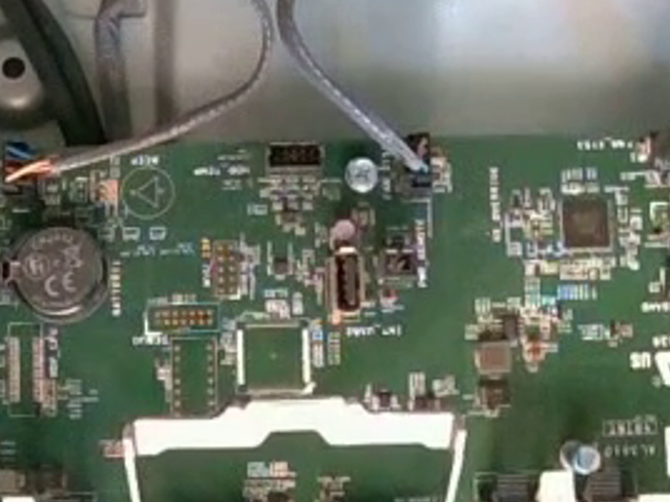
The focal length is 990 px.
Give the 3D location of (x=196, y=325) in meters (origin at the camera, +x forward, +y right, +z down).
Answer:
(0.230, -0.033, 0.018)

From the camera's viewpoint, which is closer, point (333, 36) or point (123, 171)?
point (123, 171)

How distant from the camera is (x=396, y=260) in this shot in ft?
0.760

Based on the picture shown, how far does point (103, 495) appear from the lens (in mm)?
222

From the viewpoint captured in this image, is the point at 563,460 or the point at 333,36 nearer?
the point at 563,460

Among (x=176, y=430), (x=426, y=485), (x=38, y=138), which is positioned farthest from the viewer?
(x=38, y=138)

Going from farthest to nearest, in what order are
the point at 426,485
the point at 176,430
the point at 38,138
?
the point at 38,138 > the point at 426,485 > the point at 176,430

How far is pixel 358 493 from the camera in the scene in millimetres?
227

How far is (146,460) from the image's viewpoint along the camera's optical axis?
0.735 ft

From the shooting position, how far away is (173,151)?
238 mm

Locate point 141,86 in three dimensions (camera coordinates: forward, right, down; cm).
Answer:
(25.7, -5.0, -4.2)

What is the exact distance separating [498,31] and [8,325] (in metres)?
0.144

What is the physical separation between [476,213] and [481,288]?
0.018m

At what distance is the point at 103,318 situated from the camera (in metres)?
0.229

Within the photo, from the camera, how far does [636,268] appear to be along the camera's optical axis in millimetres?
242

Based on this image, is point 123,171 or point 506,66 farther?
point 506,66

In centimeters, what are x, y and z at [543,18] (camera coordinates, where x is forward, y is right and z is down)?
(26.6, 5.3, -5.9)

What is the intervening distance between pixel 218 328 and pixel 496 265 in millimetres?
67

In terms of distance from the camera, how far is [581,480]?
0.726 ft

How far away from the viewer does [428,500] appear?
228 mm

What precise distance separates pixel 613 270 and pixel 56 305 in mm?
131

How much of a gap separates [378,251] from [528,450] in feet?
0.192

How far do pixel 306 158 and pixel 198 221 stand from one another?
0.096 ft
